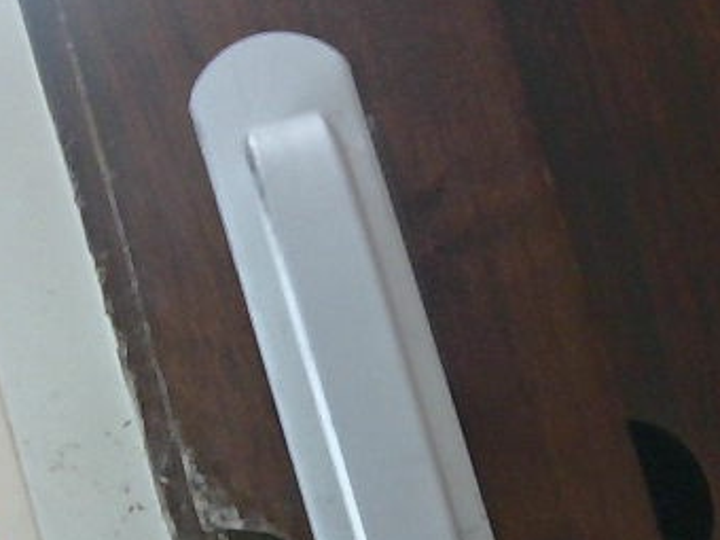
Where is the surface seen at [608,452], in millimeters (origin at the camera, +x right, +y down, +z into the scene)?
(46, 34, 182)

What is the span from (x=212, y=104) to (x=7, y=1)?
8.7 centimetres

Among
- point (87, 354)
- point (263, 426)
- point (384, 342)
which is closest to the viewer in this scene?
point (384, 342)

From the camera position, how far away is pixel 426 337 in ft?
0.523

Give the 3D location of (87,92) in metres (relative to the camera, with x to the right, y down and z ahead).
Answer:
(-0.053, -0.034, 0.196)

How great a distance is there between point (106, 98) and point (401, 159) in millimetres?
58

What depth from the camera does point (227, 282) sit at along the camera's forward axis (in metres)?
0.188

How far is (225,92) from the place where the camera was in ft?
0.559

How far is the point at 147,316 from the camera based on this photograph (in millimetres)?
190

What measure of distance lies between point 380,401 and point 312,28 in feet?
0.264

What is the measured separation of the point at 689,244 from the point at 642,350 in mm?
25

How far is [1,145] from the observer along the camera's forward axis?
0.225 metres

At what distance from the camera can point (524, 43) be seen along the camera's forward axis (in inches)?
8.76

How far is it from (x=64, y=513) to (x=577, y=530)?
11.0 centimetres

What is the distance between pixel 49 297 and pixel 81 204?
0.071 feet

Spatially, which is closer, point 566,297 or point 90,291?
point 566,297

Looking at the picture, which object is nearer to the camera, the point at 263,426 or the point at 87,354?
the point at 263,426

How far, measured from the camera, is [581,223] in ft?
0.712

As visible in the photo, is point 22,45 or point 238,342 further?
point 22,45

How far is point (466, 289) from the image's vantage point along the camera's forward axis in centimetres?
18.6

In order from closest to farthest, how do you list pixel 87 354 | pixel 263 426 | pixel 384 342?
pixel 384 342, pixel 263 426, pixel 87 354

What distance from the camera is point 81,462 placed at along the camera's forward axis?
21.5 centimetres

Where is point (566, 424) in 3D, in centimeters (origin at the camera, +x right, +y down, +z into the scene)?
(3.8, 2.9, 18.3)
